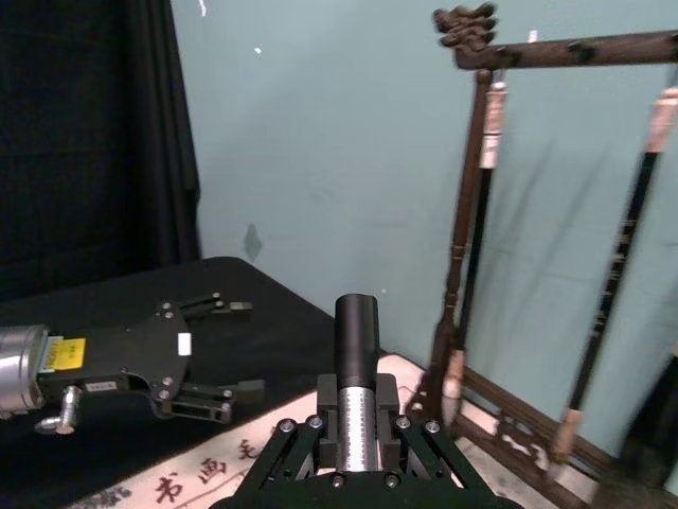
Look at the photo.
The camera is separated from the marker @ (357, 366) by 0.158 meters.
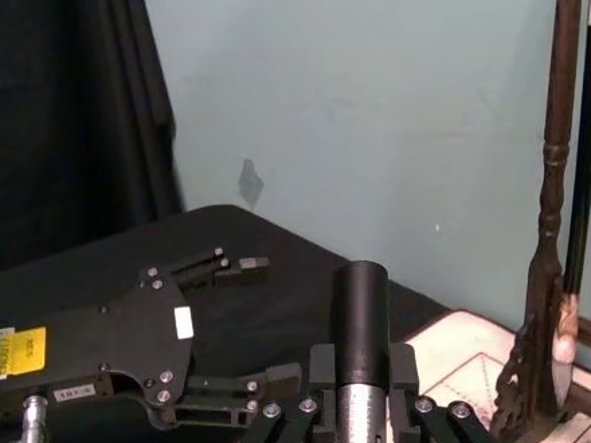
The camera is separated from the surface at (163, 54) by 0.835 meters.
